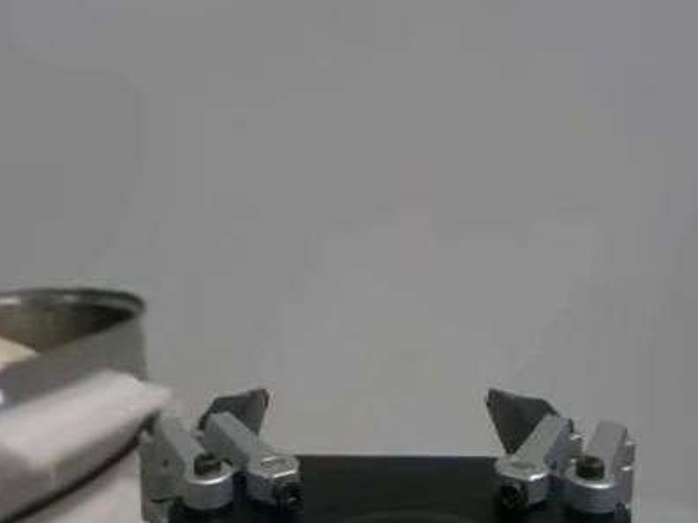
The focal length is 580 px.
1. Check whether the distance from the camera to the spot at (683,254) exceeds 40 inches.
nope
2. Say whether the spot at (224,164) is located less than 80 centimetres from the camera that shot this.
yep
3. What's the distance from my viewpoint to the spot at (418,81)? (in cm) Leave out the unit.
51.9
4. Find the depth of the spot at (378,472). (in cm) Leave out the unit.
16.1
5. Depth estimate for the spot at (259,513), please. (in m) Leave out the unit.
0.142
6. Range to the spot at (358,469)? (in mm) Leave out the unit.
163
